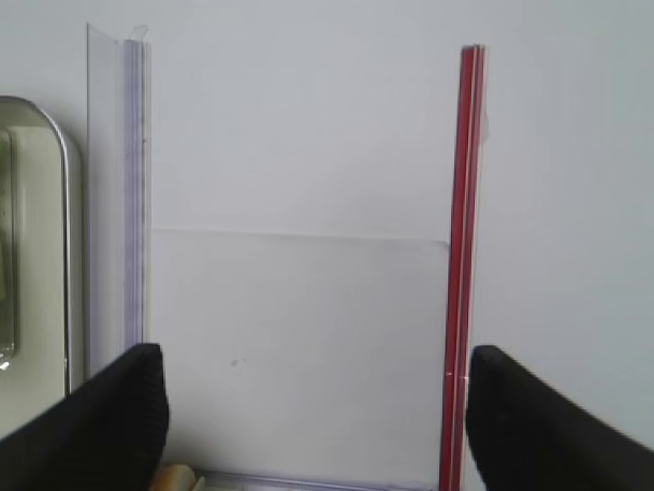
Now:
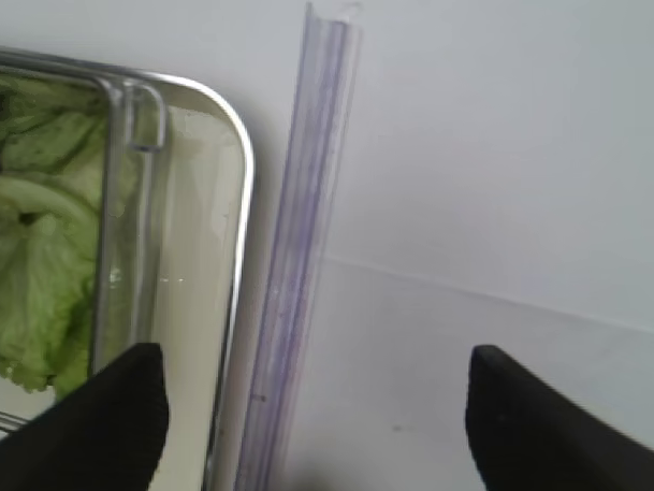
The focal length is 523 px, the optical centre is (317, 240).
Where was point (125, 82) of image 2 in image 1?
out of view
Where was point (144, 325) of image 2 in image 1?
[5, 309]
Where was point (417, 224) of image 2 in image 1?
[218, 187]
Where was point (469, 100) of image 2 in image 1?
[237, 84]
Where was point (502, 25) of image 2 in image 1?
[249, 25]
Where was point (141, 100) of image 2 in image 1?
out of view
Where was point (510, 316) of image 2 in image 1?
[303, 251]
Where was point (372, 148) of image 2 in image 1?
[172, 133]
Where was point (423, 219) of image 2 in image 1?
[222, 183]
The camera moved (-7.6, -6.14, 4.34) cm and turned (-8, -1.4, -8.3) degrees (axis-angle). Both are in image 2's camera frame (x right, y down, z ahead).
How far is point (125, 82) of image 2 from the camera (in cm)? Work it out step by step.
Match in image 1: out of view, so can't triangulate
Depth ≈ 17.2 cm
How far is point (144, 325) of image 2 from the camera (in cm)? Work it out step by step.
Match in image 1: (5, 309)
Lens distortion: small
With the camera's turn undone = (5, 309) rotated by (8, 1.4, 8.3) degrees = (22, 191)
Parallax in y = 191 - 325 = -134 px
Pixels from centre = 191 - 240 = -49 px
Depth = (focal length × move down - pixels from centre × move ahead) / parallax = (523 × (-6.14) - (-49) × 4.34) / (-134) = (-3211.22 - (-212.66)) / (-134) = -2998.56 / (-134) = 22.4 cm
